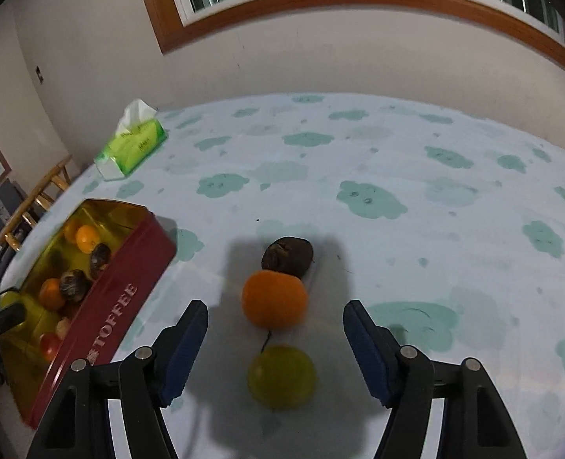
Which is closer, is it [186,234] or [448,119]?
[186,234]

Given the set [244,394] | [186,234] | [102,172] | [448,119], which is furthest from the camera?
[102,172]

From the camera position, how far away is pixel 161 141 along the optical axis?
0.426 metres

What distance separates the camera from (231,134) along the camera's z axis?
37.2cm

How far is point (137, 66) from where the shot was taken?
2.538 feet

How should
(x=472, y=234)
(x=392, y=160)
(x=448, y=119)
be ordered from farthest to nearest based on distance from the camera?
(x=448, y=119) > (x=392, y=160) > (x=472, y=234)

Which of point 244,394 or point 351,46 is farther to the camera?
point 351,46

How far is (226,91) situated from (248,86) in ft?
0.319

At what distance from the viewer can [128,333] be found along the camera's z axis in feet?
0.514

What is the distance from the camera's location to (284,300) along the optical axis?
12.3 cm

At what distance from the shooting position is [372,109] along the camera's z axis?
357mm

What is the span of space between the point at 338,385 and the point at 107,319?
6.68 inches

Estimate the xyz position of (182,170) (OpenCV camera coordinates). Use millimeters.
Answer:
(-143, -86, 319)

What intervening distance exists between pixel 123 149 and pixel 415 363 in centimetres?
47.5

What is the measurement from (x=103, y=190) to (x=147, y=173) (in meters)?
0.117

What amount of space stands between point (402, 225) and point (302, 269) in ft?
0.311

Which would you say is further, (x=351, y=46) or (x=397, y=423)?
(x=351, y=46)

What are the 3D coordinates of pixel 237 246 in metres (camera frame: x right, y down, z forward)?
(-0.038, 0.014, 0.200)

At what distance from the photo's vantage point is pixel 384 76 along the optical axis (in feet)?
1.692

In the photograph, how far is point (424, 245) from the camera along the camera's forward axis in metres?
0.165

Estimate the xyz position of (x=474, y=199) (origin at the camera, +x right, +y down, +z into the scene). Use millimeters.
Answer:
(194, -33, 186)

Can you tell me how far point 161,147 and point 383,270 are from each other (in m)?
0.448

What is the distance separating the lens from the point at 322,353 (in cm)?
12.9
